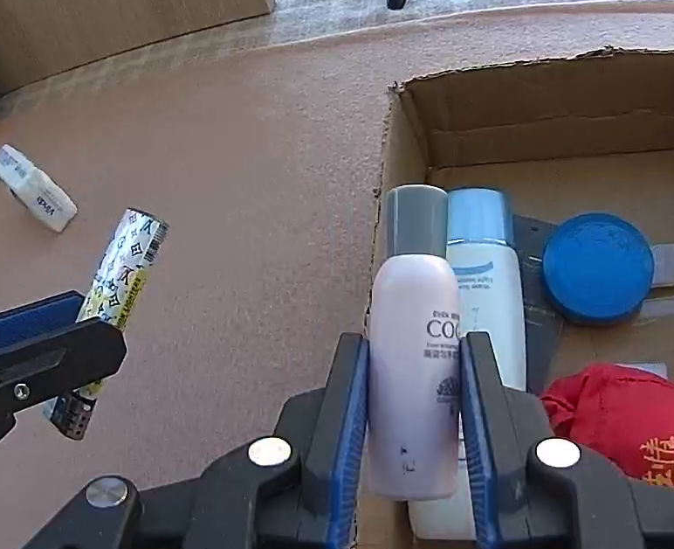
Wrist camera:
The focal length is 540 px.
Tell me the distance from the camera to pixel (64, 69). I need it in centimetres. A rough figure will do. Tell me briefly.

Around 50 centimeters.

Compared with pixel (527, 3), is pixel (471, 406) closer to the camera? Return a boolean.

true

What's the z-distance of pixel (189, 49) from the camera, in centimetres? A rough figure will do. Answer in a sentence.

The camera is 43 centimeters from pixel (189, 49).

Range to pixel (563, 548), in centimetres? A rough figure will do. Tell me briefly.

Around 6 centimeters.

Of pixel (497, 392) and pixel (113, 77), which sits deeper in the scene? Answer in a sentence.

I'd go with pixel (113, 77).

